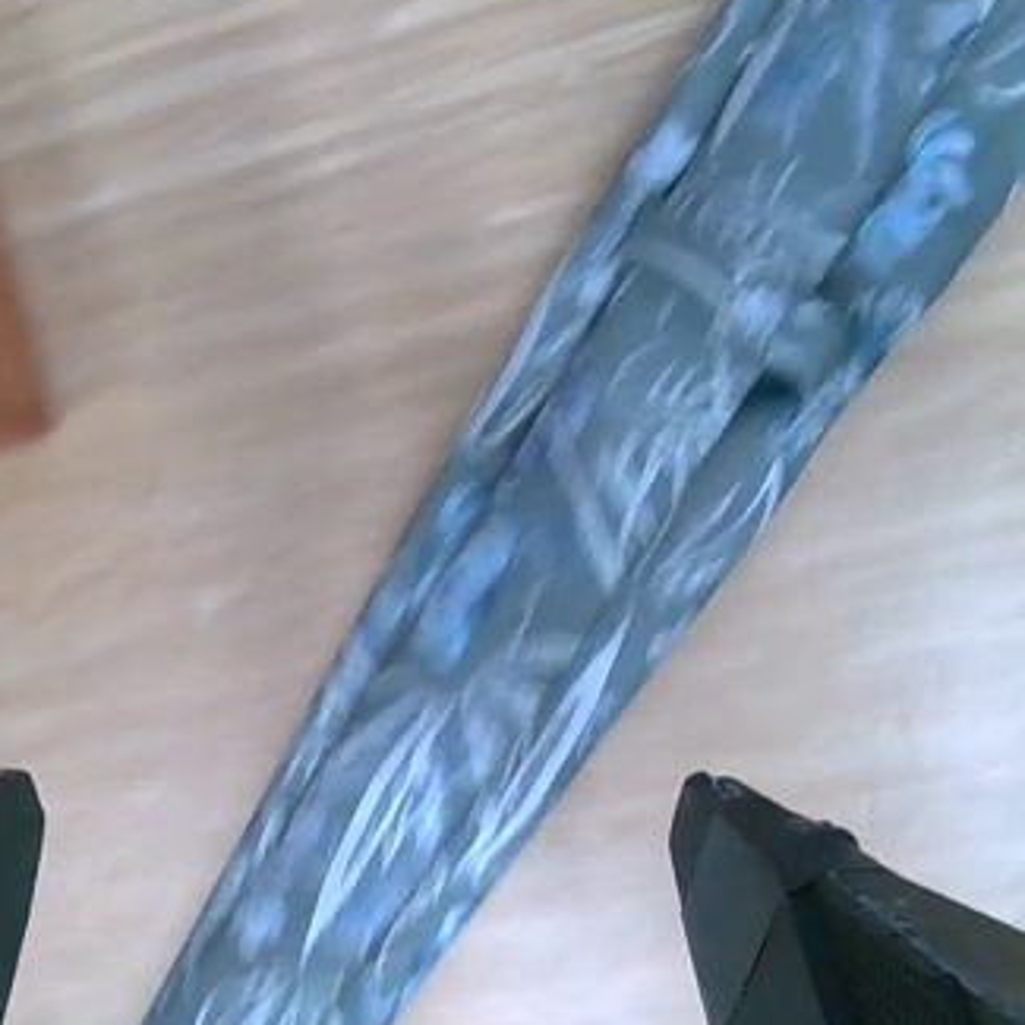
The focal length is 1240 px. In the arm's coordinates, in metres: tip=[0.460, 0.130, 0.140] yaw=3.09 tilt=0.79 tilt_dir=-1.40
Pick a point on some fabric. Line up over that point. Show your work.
Fabric: pixel (906, 52)
Spot straight below the gripper: (470, 693)
Gap right in the picture ≈ 0.077 m
Gap up in the picture ≈ 0.121 m
Picture right, in the arm's axes = (cos(yaw), sin(yaw)) = (cos(3.09), sin(3.09)) = (-0.999, 0.052)
Picture up, in the arm's axes = (-sin(yaw), cos(yaw)) = (-0.052, -0.999)
Move = gap right * picture right + gap up * picture up = 0.077 * (-0.999, 0.052) + 0.121 * (-0.052, -0.999) = (-0.083, -0.117) m
New position = tip + move = (0.460, 0.130) + (-0.083, -0.117) = (0.377, 0.013) m
Length of the move = sqrt((-0.083)^2 + (-0.117)^2) = 0.143 m
Already lined up (within 0.02 m)? 0.143 >= 0.02, so no
